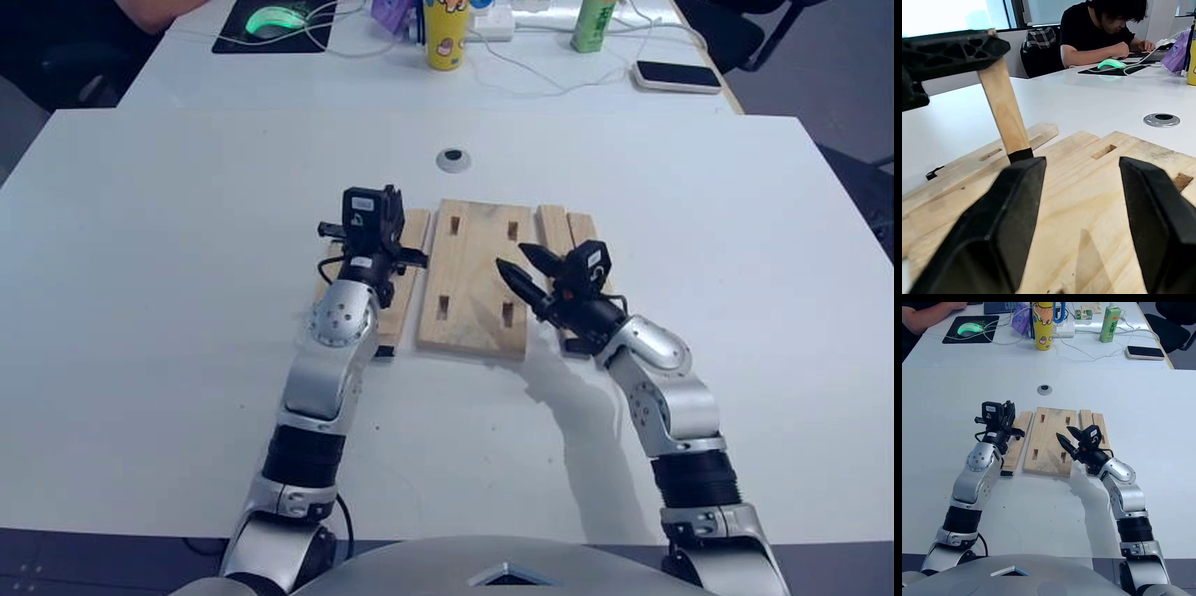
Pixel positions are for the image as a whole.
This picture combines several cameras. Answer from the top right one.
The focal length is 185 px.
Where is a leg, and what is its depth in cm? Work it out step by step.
Location: (1005, 110)
Edge pixels: (994, 116), (1017, 107)
Apparent span = √((1017 - 994)² + (116 - 107)²) = 25 px
True span ≈ 2.4 cm
Distance = focal length × true span / apparent span = 185 × 2.4 / 25 = 17.8 cm
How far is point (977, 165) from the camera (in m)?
0.226
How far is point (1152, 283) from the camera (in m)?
0.064
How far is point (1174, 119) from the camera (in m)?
0.316
